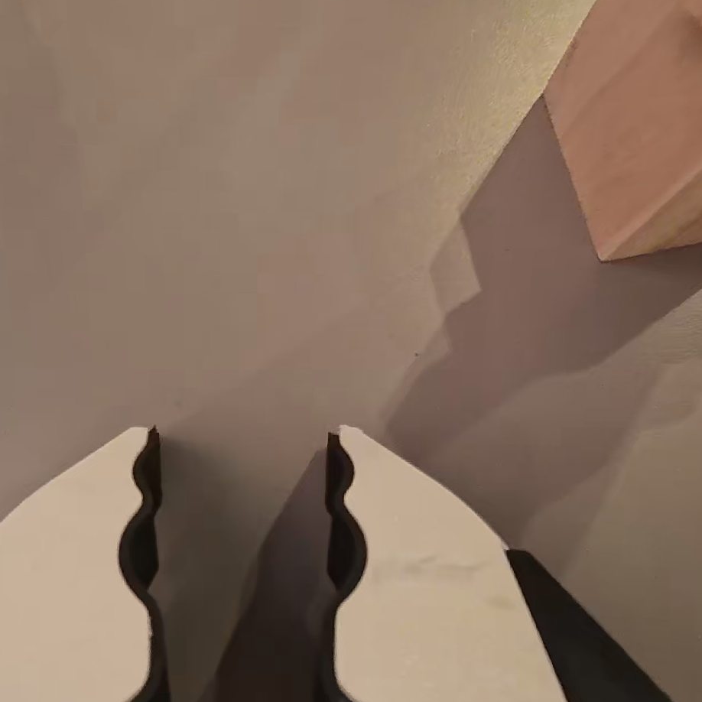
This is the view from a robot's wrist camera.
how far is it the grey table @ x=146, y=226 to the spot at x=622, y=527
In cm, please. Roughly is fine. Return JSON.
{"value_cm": 14}

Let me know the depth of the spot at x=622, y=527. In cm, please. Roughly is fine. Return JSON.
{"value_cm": 15}

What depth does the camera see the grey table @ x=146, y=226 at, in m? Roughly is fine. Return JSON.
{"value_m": 0.16}

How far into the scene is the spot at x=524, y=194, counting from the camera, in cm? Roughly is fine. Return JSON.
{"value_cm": 18}

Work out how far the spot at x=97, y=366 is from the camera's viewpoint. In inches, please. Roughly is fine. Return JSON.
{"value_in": 6}

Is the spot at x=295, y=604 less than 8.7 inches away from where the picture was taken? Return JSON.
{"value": true}

